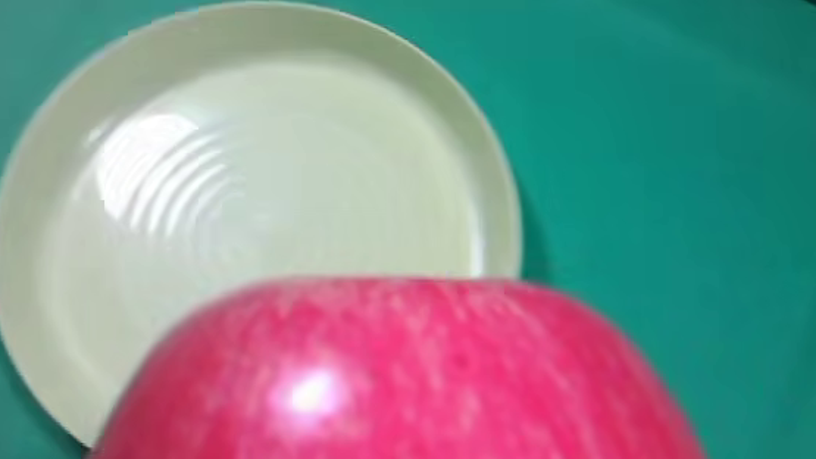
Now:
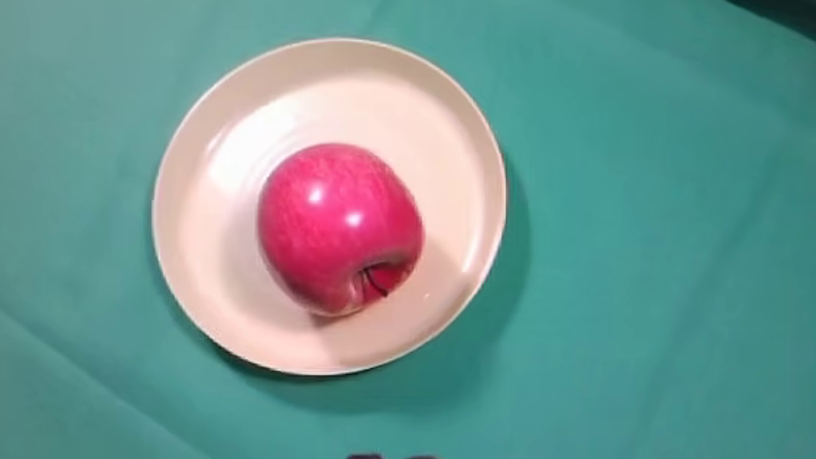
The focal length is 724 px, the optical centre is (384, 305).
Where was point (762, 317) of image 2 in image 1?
out of view
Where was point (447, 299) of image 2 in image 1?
hidden
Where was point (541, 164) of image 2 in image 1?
[531, 182]
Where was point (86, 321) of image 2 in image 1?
out of view
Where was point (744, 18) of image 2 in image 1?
[781, 7]
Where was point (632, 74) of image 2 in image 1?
[646, 70]
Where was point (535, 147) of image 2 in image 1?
[522, 161]
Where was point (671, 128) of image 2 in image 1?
[701, 140]
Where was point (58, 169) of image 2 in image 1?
out of view
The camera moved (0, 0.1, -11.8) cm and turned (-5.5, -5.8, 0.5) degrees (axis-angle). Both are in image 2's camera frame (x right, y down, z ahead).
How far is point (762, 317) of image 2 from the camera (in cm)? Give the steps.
In image 1: out of view, so can't triangulate
Depth ≈ 35.1 cm
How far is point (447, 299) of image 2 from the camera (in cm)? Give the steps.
In image 1: hidden, so can't triangulate
Depth ≈ 36.1 cm
